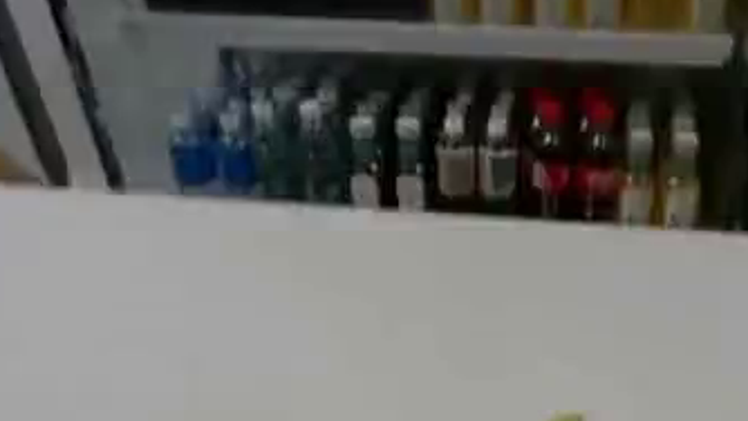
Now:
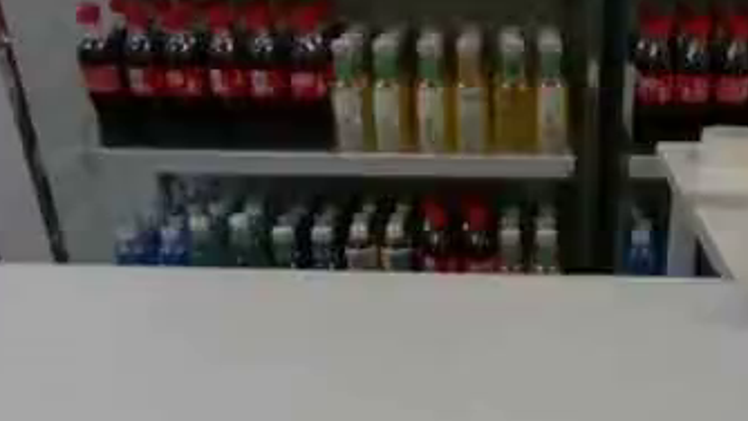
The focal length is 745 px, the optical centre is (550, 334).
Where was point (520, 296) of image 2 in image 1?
out of view
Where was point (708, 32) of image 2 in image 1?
out of view
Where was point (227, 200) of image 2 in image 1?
[296, 81]
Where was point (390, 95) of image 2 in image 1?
out of view
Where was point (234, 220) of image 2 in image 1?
[304, 108]
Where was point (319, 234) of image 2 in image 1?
[405, 127]
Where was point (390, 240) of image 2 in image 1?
[491, 139]
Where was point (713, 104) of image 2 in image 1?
out of view
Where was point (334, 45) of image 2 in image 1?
out of view
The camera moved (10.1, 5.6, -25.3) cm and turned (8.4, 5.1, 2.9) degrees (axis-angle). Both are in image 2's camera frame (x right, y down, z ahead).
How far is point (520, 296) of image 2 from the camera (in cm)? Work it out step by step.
In image 1: out of view, so can't triangulate
Estimated depth ≈ 64.3 cm
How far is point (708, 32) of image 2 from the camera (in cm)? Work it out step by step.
In image 1: out of view, so can't triangulate
Estimated depth ≈ 132.4 cm
